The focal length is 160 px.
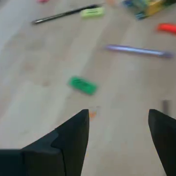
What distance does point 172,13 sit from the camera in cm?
34.2

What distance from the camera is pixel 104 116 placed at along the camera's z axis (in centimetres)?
26.3

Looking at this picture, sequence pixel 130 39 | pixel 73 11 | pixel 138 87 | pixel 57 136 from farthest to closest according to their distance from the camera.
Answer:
pixel 73 11 → pixel 130 39 → pixel 138 87 → pixel 57 136

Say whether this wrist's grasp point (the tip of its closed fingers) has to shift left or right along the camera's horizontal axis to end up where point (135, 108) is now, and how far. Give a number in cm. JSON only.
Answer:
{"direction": "right", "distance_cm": 5.9}

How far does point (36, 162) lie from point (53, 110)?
0.798 ft

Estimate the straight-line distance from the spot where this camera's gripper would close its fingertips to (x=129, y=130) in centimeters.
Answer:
15.5

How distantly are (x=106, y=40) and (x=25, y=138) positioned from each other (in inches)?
9.42

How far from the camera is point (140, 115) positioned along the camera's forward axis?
0.255 m

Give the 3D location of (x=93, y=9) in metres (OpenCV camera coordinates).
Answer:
(0.013, -0.186, 0.375)

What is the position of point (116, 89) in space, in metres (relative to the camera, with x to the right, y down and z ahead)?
(0.051, 0.003, 0.282)

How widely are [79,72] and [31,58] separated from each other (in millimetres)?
110

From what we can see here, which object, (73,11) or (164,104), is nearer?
(164,104)

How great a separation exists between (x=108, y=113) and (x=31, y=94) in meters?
0.143

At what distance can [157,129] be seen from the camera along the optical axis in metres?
0.088

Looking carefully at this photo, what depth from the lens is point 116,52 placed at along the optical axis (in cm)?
31.5

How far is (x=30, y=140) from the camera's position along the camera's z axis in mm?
265

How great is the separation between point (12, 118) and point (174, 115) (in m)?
0.275

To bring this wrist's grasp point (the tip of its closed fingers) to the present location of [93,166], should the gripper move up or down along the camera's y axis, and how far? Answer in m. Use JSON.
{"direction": "down", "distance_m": 0.097}

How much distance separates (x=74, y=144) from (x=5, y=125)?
0.822 feet

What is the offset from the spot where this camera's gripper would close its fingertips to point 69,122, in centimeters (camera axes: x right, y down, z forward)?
(-3.2, -0.2, -2.2)

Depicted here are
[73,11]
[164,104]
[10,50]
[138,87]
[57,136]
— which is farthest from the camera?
[73,11]

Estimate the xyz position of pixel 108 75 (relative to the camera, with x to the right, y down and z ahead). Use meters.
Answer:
(0.039, -0.024, 0.297)

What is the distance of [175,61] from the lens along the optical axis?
0.289 meters

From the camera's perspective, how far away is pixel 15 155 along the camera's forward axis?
3.8 centimetres

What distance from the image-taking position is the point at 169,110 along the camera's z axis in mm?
252

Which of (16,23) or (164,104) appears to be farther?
(16,23)
